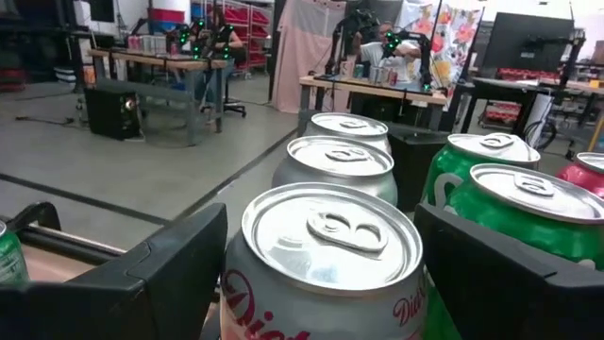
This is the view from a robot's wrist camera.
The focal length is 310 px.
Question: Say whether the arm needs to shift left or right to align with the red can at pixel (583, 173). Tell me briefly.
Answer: I'm going with right.

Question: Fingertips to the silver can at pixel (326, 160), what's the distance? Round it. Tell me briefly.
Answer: approx 4 cm

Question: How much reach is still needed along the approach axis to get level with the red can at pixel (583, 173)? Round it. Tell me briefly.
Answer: Something like 8 cm.

